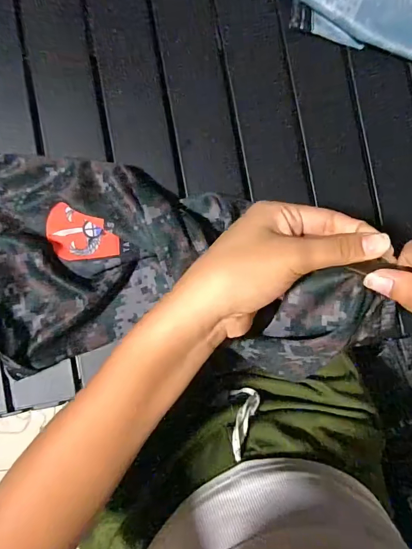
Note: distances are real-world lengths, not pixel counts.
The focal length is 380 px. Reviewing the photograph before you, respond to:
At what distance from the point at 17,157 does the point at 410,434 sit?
71.5 centimetres

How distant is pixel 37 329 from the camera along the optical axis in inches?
12.69

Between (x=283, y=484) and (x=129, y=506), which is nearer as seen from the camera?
(x=283, y=484)

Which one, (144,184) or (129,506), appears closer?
(144,184)

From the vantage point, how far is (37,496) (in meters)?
0.239

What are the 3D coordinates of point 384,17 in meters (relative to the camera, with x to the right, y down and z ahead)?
(0.159, -0.229, 0.327)

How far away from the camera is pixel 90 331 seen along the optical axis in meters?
0.326

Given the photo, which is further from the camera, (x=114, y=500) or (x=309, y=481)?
(x=114, y=500)

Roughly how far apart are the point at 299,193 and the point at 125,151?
162 mm

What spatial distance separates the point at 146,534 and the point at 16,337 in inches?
8.72

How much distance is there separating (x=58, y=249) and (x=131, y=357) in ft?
0.536

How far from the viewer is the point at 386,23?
329mm

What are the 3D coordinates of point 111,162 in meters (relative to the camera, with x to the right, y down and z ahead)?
(-0.082, -0.097, 0.329)

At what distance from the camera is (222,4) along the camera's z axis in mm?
345

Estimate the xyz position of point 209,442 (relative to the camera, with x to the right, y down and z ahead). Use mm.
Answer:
(4, 174, 399)

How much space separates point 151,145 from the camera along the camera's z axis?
1.111 ft

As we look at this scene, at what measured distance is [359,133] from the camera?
35.3 cm

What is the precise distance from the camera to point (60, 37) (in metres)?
0.340

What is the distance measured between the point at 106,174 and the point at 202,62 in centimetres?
13.9

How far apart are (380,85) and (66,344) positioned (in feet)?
1.211

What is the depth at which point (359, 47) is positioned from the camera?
1.137 feet
